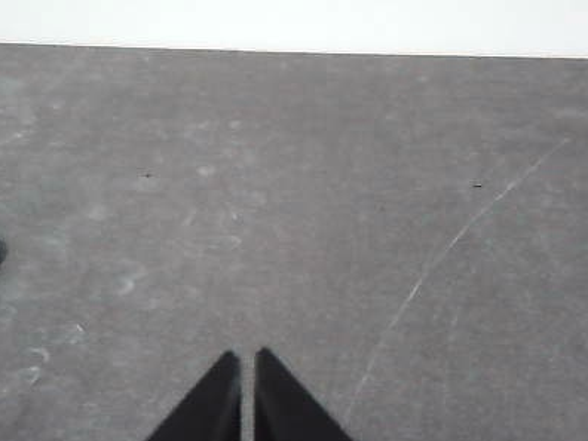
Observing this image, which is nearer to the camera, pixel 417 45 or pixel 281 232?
pixel 281 232

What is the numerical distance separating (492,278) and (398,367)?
0.093 metres

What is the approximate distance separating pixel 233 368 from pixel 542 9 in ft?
2.129

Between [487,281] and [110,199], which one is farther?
[110,199]

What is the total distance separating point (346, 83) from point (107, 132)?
0.229 m

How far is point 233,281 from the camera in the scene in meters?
0.353

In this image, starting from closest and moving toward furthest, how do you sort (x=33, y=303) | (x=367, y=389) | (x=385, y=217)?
1. (x=367, y=389)
2. (x=33, y=303)
3. (x=385, y=217)

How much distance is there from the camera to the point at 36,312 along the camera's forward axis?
0.322 metres

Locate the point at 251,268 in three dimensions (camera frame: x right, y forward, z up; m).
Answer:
(-0.023, 0.364, -0.026)

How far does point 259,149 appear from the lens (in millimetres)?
490

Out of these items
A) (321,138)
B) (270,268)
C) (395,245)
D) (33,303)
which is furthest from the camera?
(321,138)

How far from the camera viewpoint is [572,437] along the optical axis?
0.280 m

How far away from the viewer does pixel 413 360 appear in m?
0.312

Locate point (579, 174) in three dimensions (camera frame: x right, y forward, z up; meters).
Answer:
(0.197, 0.481, 0.032)

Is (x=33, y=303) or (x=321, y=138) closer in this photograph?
(x=33, y=303)

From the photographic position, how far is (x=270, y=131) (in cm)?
51.6

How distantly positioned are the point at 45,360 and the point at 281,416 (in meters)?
0.231

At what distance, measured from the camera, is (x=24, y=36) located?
664mm

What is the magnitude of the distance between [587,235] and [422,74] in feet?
0.911

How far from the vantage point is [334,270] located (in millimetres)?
366

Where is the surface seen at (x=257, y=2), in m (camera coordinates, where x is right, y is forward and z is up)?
(-0.036, 0.654, 0.215)

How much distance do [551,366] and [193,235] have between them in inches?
7.79

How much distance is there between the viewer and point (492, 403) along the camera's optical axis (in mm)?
292
